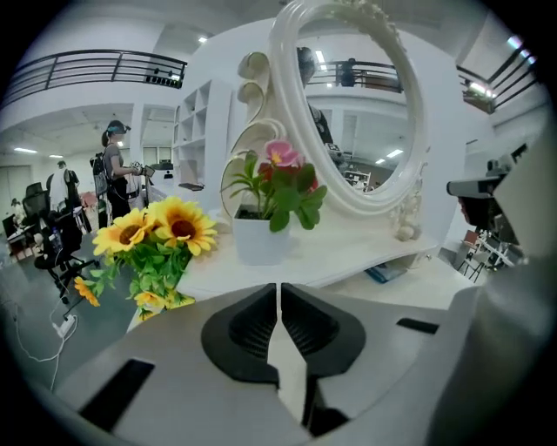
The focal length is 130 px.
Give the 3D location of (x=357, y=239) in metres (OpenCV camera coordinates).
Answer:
(0.184, 0.044, 0.277)

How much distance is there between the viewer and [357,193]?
263 millimetres

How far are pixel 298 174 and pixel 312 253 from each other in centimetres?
14.1

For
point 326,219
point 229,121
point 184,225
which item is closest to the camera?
point 184,225

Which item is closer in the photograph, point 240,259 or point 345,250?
point 240,259

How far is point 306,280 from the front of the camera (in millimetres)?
156

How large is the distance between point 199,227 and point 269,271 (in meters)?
0.126

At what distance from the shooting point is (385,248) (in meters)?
0.245

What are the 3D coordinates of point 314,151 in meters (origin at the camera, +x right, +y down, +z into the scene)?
(0.063, -0.121, 0.207)

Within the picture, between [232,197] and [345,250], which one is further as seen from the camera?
[345,250]

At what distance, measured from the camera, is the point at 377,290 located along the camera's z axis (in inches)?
9.60

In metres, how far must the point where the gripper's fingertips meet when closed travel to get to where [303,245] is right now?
0.135

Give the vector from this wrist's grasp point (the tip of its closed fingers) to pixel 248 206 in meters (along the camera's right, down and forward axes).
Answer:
(-0.049, -0.074, 0.071)

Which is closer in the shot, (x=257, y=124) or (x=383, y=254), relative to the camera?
(x=257, y=124)

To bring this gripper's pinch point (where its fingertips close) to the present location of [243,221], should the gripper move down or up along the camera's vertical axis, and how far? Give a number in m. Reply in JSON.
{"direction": "up", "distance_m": 0.053}

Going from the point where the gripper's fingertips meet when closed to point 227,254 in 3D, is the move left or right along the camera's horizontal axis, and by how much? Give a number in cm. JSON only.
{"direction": "left", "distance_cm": 8.4}

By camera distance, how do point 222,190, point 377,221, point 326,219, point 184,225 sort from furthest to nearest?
point 377,221, point 326,219, point 222,190, point 184,225

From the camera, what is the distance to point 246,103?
17.1cm

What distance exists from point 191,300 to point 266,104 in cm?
30.2

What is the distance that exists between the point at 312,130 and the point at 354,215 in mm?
211

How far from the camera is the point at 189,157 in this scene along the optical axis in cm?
143.3

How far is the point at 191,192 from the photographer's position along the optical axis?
1.118 m

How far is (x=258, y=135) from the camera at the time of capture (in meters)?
0.186

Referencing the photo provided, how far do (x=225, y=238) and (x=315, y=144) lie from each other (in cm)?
23.2

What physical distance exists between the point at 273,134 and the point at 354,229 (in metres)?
0.290

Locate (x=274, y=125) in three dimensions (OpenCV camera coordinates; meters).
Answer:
(-0.006, -0.154, 0.182)

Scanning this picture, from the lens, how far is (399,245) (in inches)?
10.44
